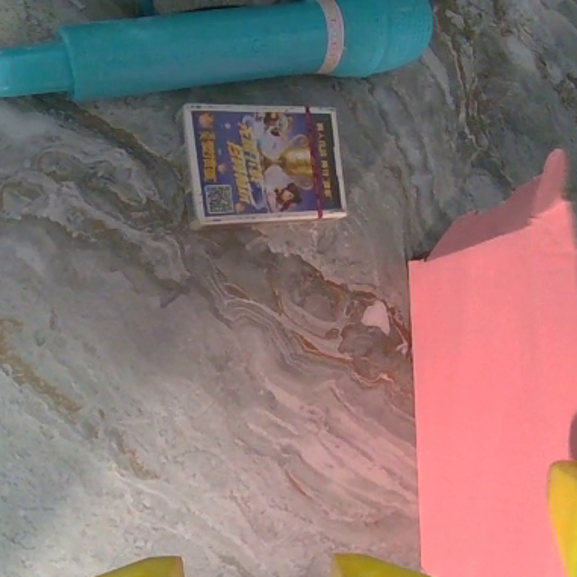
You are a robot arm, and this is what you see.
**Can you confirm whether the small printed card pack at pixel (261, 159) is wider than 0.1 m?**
Nope.

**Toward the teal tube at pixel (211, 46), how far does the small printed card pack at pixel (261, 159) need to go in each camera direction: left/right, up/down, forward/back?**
0.024 m to the left / 0.045 m up / 0.028 m back.

